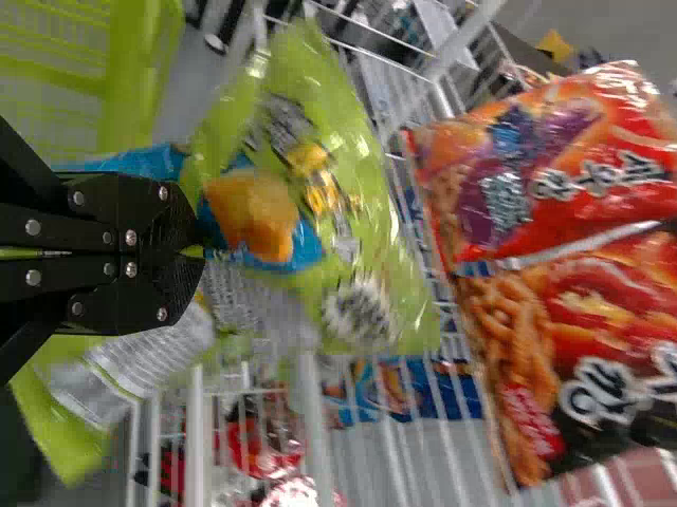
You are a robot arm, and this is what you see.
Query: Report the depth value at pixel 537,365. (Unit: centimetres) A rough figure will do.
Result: 29
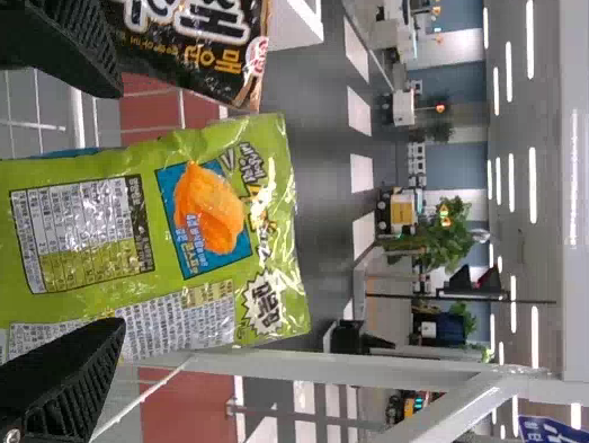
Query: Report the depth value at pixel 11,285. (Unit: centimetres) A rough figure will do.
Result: 23
